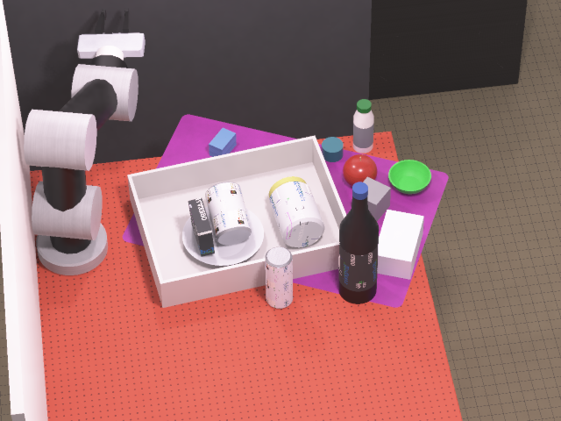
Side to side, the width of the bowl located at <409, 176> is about 9 cm.
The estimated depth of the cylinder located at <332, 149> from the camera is 404 cm.
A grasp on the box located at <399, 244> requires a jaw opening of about 8 cm.
